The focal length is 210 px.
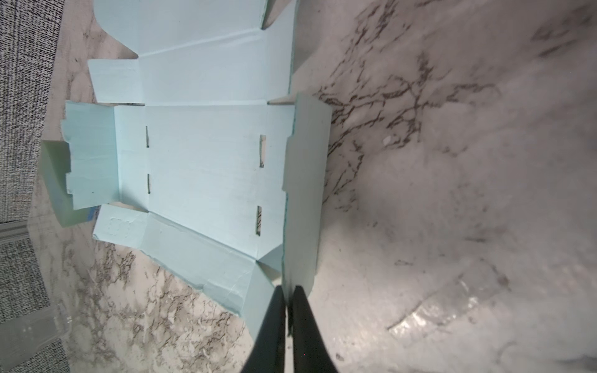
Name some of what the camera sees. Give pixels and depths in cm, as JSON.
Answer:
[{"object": "pale blue paper box", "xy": [200, 154], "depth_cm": 16.6}]

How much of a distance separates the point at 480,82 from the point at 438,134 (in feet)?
0.072

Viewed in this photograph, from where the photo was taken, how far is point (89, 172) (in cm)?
20.4

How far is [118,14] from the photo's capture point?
178mm

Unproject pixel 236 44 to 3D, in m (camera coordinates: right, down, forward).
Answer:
(-0.034, -0.080, 0.133)

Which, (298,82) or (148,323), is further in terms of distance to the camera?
(148,323)

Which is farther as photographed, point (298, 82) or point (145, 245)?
point (145, 245)

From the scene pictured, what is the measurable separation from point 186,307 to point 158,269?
52 millimetres

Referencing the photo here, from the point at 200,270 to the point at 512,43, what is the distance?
0.214 m

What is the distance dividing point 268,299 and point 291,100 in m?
0.112

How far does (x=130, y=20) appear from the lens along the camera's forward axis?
178mm

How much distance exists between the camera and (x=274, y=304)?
80 mm

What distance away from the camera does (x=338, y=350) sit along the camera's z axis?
12.7 centimetres

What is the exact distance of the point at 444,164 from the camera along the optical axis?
9.1cm

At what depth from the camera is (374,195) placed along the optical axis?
107mm

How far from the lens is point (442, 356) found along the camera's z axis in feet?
0.324

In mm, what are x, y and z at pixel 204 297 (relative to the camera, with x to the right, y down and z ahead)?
(-78, 101, 191)

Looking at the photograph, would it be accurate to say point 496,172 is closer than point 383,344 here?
Yes
